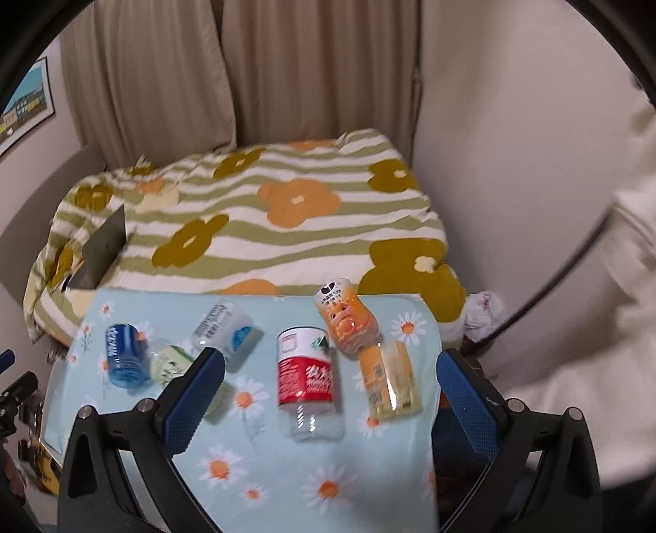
Query: Distance of the spot at pixel x=415, y=79 relative to the spot at pixel x=525, y=287, in cm? Answer in JSON.
Result: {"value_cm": 108.6}
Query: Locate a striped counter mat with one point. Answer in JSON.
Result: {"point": null}
Query: Locate the red-label cup and estimate the distance from the camera (cm). Answer in JSON.
Result: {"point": [305, 379], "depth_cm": 24.6}
